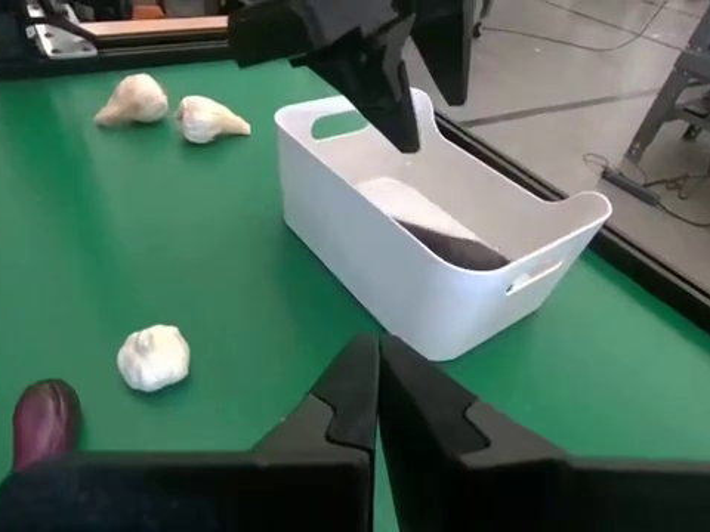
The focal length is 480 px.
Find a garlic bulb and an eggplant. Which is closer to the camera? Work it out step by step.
Garlic bulb: at (136, 104), depth ≈ 43.7 cm
Eggplant: at (48, 414), depth ≈ 21.2 cm
Compare the depths: 21.2 < 43.7
Answer: eggplant
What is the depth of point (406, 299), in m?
0.27
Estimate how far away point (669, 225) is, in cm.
206.3
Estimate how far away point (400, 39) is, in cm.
21.7
